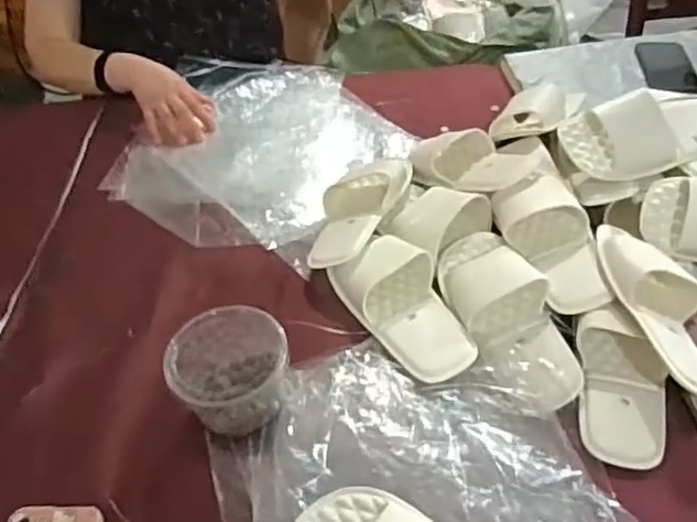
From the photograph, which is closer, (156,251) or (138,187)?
(156,251)

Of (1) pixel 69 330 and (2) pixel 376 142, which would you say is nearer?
(1) pixel 69 330

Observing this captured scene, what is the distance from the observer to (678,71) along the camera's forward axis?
1025 millimetres

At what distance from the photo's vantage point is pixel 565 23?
1.28 meters

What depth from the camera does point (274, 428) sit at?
0.65 meters

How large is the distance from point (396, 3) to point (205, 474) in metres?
1.07

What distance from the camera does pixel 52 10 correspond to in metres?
1.09

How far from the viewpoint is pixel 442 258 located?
2.488 feet

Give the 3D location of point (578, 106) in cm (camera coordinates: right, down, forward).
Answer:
(33.3, -22.3, 93.9)

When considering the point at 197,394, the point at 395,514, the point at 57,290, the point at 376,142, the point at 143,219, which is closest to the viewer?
the point at 395,514

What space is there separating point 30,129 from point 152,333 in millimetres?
459

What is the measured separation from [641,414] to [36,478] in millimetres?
577

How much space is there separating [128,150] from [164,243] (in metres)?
0.21

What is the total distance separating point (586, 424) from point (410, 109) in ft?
1.84

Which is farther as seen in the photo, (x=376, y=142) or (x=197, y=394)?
(x=376, y=142)

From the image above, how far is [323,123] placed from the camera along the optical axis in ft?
3.29

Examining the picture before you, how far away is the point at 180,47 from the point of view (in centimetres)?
115.4

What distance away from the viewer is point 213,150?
0.97 metres

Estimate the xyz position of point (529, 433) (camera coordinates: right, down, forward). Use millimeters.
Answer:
(170, 161, 612)

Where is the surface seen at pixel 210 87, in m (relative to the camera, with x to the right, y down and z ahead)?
(-0.219, -0.279, 1.072)

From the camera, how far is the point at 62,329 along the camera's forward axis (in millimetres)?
750

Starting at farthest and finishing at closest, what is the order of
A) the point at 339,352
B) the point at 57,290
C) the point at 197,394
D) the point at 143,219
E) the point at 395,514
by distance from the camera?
1. the point at 143,219
2. the point at 57,290
3. the point at 339,352
4. the point at 197,394
5. the point at 395,514

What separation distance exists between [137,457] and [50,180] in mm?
458
